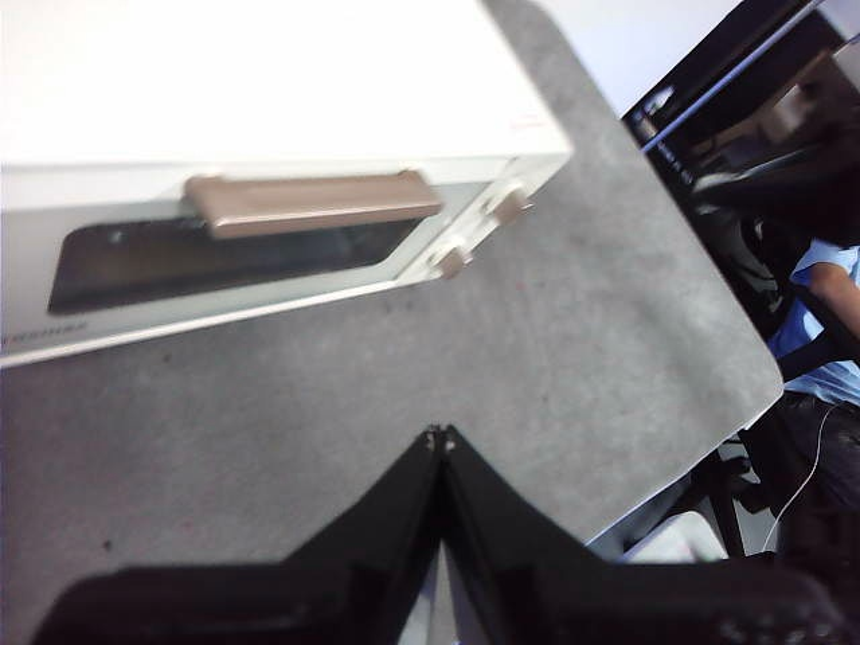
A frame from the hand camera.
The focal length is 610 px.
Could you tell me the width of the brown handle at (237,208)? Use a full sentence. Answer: A gripper closing on the brown handle at (237,208) needs an opening of about 2.5 centimetres.
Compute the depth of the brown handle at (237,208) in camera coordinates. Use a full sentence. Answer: Seen from the camera, the brown handle at (237,208) lies at a depth of 25.3 centimetres.
